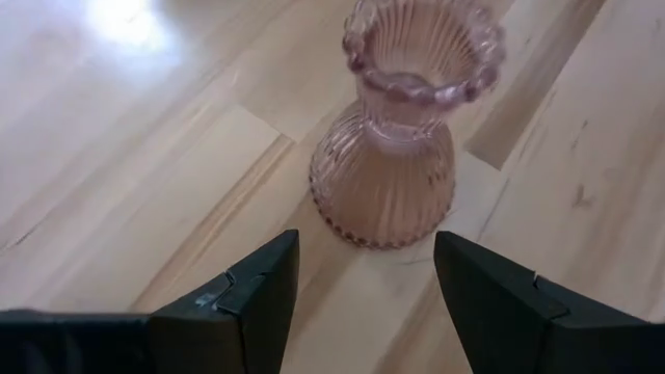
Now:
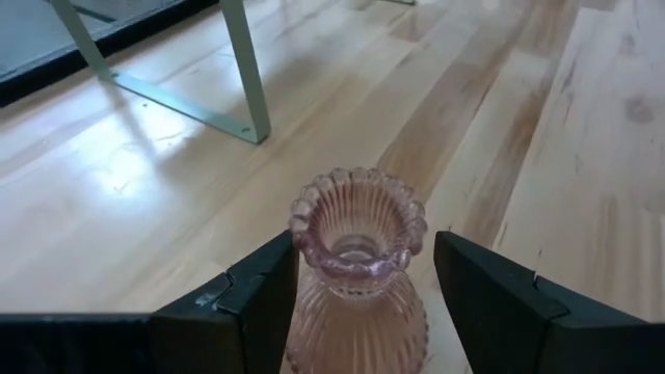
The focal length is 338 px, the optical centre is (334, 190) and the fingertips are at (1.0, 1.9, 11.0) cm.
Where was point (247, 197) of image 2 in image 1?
[274, 38]
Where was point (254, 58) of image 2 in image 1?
out of view
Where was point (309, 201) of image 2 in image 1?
[365, 17]
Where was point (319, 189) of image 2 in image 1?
[377, 5]
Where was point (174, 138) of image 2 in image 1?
out of view
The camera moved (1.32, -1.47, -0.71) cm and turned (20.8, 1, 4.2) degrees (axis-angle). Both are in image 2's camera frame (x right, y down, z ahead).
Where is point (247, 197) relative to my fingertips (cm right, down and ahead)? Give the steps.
Same point in image 1: (274, 38)
Lens distortion: small, but the point shifts too little to triangulate reliably
Depth by eye: about 22.2 cm
Right of the camera = (x - centre x) * depth / focal length = (247 - 334) * 22.2 / 338 = -5.7 cm
Down from the camera = (y - centre y) * depth / focal length = (197 - 190) * 22.2 / 338 = 0.5 cm
From the fingertips = (right, down, depth) - fingertips = (-5.7, 0.5, 22.2) - (1.0, 1.9, 11.0) = (-6.7, -1.4, 11.2) cm
Would the fingertips close on that exact spot? no
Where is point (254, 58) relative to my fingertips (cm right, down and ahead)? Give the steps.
Same point in image 1: out of view, so can't triangulate
Depth by eye: about 21.6 cm
Right of the camera = (x - centre x) * depth / focal length = (254 - 334) * 21.6 / 338 = -5.1 cm
Down from the camera = (y - centre y) * depth / focal length = (58 - 190) * 21.6 / 338 = -8.4 cm
From the fingertips = (right, down, depth) - fingertips = (-5.1, -8.4, 21.6) - (1.0, 1.9, 11.0) = (-6.1, -10.3, 10.6) cm
Would the fingertips close on that exact spot? no
